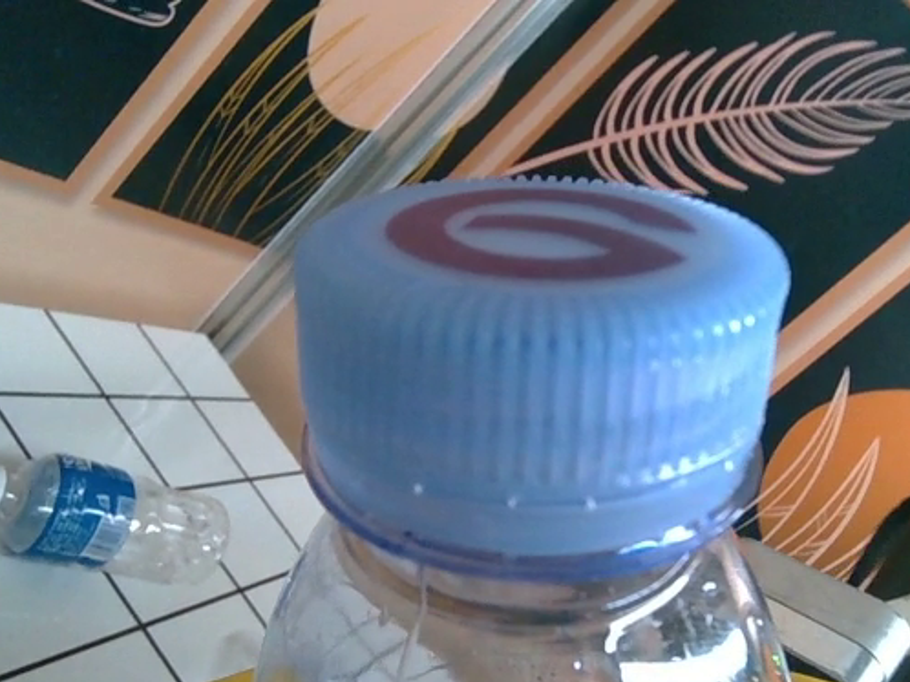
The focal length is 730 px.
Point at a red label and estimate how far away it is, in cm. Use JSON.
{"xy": [417, 229], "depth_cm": 7.6}
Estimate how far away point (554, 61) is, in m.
0.72
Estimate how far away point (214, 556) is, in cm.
49.9
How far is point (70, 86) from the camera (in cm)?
48.6
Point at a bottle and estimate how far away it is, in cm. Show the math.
Position in the image: (61, 511)
Opposite edges: (75, 563), (94, 462)
Span in the image = √((94 - 75)² + (563 - 462)²) = 103 px
True span ≈ 6.1 cm
Distance = focal length × true span / span in the image = 730 × 6.1 / 103 = 43.2 cm
